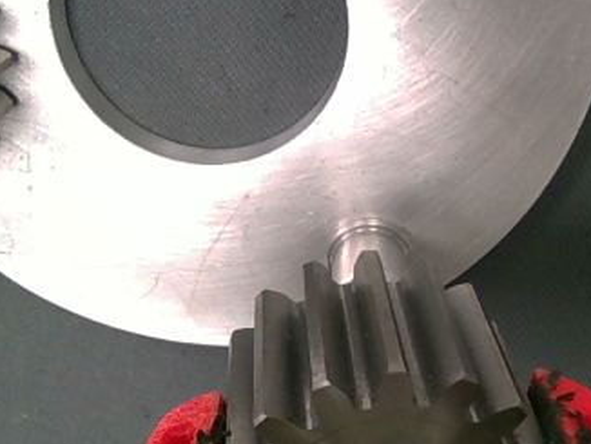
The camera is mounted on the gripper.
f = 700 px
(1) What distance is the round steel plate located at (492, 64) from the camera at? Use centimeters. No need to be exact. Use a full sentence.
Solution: The round steel plate located at (492, 64) appears at a camera distance of 12 centimeters.
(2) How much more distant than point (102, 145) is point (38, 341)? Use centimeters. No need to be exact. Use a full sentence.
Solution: Seen from the camera, point (38, 341) lies further off than point (102, 145) by about 3 centimeters.
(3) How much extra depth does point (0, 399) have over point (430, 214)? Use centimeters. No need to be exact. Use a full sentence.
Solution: Seen from the camera, point (0, 399) lies further off than point (430, 214) by about 4 centimeters.
